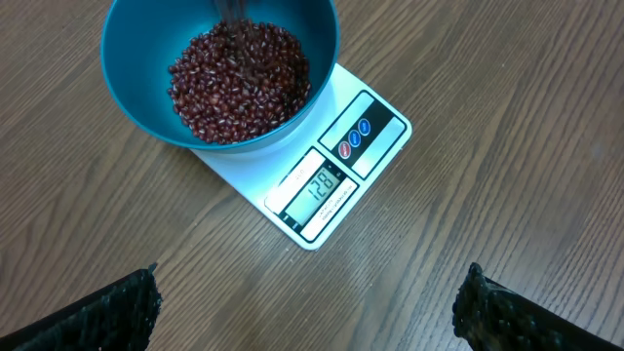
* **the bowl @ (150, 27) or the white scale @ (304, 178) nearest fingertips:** white scale
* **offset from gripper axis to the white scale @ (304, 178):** 0.7 cm left; 5.3 cm down
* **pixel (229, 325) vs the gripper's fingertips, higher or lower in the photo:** lower
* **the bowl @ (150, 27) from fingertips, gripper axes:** 13.2 cm left; 6.8 cm up; 21.2 cm forward
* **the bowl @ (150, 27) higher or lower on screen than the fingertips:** higher
